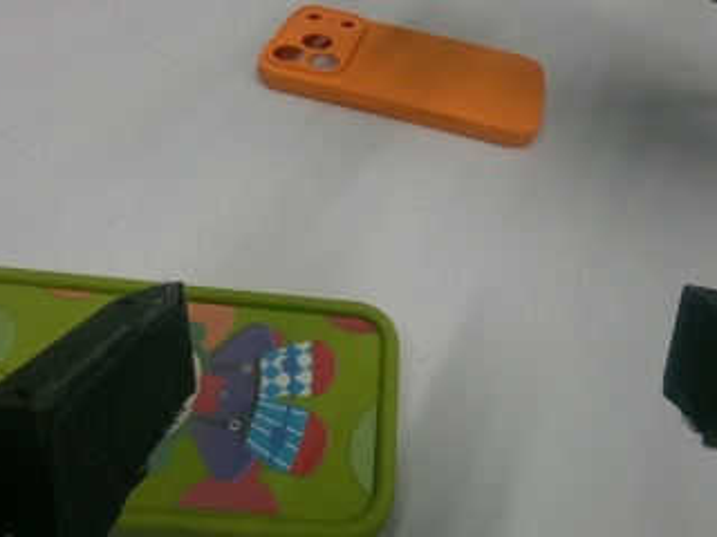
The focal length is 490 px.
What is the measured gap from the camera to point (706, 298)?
7.7 centimetres

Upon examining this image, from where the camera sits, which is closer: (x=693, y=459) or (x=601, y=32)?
(x=693, y=459)

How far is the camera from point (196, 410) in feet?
0.477

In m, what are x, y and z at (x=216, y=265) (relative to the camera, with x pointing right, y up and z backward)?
(-0.054, 0.001, -0.191)

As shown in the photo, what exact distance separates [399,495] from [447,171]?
0.148 metres

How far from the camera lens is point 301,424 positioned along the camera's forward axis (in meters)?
0.145

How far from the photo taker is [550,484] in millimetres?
149

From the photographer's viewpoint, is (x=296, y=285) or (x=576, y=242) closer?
(x=296, y=285)

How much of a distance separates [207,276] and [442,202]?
10.6 cm

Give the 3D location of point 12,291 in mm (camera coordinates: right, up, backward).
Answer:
(-114, -8, -166)

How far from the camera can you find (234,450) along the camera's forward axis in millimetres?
139

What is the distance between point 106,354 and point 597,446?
153 mm

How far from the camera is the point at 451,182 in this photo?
228 mm

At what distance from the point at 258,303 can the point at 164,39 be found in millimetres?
197

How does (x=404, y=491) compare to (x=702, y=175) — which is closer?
(x=404, y=491)

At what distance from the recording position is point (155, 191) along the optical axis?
21.2cm

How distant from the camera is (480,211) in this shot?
218 mm
